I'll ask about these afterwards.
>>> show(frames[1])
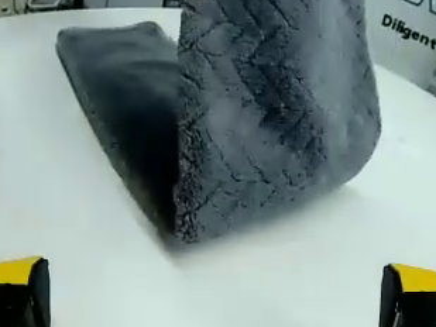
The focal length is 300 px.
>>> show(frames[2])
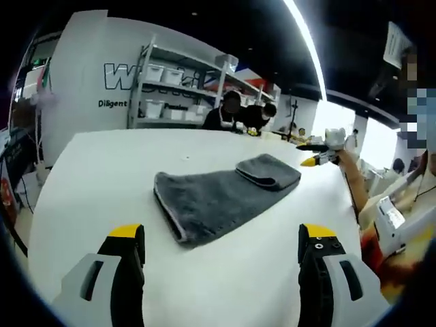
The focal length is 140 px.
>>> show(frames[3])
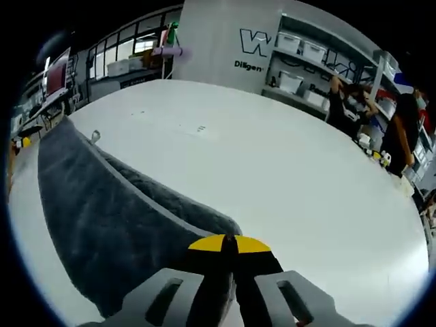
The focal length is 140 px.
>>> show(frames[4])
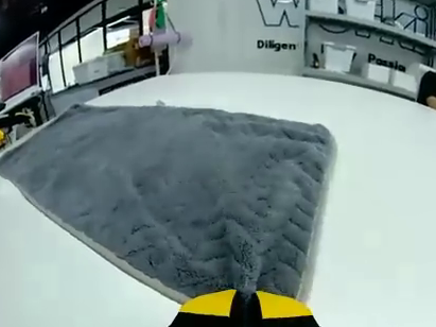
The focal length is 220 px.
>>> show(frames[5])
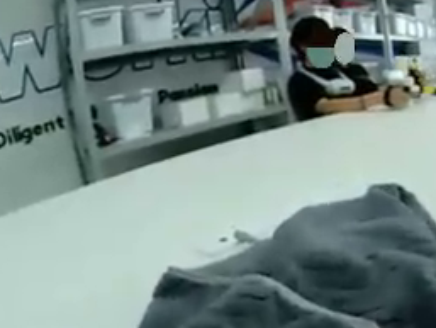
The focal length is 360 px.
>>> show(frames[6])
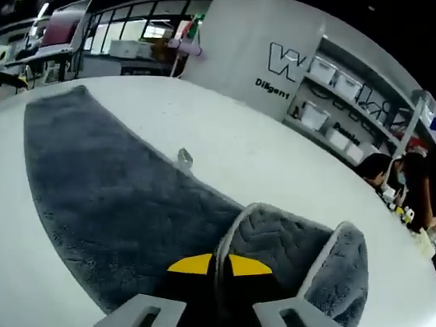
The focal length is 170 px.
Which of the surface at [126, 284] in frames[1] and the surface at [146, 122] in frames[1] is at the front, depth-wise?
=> the surface at [126, 284] in frames[1]
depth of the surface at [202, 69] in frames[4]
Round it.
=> 268 centimeters
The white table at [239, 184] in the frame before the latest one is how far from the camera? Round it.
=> 65 centimeters
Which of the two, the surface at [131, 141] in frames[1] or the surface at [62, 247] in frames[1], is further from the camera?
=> the surface at [131, 141] in frames[1]
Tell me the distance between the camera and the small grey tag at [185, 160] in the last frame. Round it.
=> 24 centimeters
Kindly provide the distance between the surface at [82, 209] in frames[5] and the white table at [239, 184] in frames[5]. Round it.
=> 33 centimeters
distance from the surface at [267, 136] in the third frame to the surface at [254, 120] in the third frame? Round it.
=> 9 centimeters
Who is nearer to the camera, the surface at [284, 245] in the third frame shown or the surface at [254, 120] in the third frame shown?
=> the surface at [284, 245] in the third frame shown
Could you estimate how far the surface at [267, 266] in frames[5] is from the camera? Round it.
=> 28 centimeters
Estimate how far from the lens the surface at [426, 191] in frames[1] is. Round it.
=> 29 centimeters
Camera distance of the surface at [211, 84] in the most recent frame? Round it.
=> 248 centimeters
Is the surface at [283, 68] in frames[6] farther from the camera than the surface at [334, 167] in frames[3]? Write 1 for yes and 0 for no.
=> 1
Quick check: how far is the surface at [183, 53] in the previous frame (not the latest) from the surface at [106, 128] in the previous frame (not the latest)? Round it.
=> 98 centimeters
